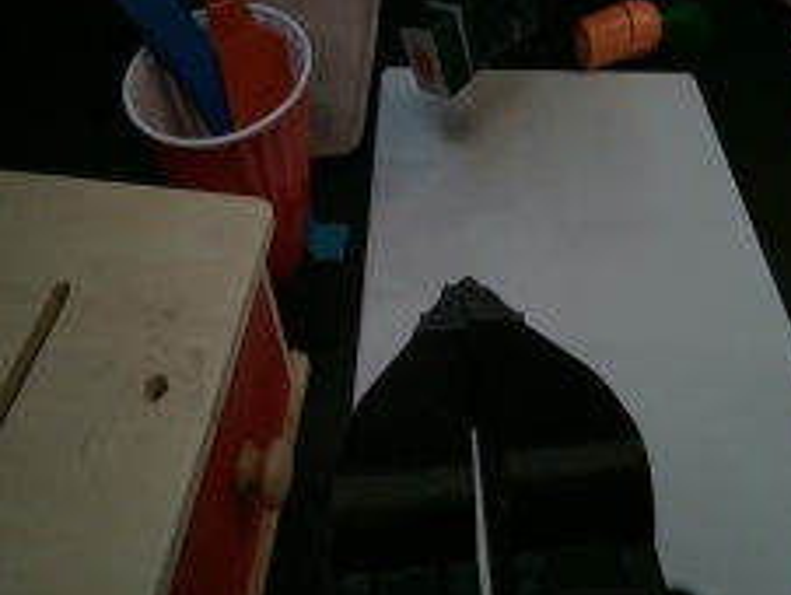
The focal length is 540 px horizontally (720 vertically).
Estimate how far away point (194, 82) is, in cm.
29.3
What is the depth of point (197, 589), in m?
0.191
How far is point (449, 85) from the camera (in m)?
0.336
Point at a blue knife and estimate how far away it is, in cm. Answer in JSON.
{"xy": [176, 40], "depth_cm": 28.6}
